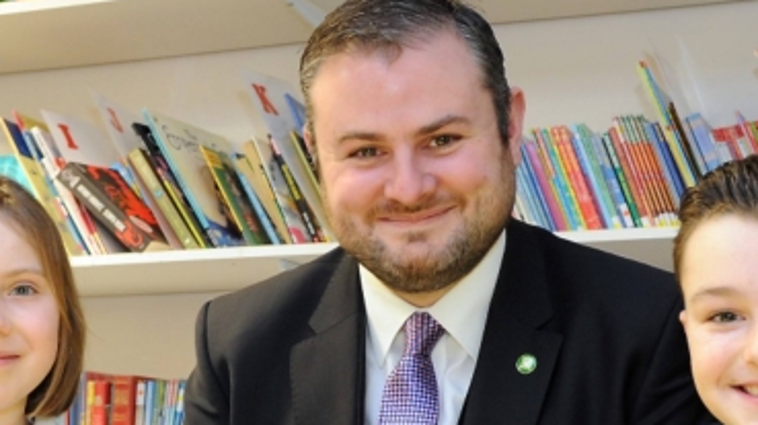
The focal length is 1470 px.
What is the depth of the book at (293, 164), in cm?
270.5
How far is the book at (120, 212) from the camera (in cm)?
278.7
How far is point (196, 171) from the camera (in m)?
2.76
